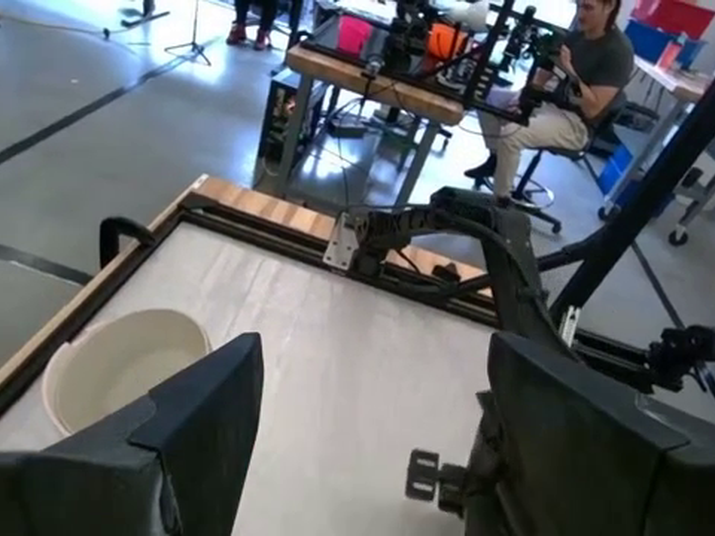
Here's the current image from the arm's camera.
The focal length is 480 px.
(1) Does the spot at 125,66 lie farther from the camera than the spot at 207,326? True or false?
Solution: True.
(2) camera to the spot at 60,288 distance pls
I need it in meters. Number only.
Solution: 1.66
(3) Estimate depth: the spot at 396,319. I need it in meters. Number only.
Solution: 0.88
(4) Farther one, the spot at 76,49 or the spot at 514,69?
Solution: spot at 76,49
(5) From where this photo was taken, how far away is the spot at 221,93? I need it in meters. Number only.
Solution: 3.40
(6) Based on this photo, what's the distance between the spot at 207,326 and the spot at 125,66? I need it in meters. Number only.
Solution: 3.29
